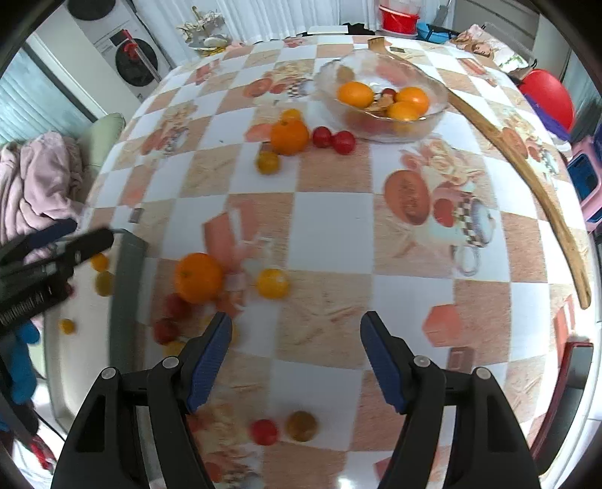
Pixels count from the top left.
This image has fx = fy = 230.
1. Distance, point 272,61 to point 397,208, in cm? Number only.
32.6
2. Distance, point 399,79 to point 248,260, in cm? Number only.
25.6
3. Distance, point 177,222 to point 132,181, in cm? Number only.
13.6
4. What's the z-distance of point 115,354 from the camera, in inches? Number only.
5.8
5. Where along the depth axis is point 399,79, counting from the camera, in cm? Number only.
18.5
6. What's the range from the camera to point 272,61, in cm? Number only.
27.7
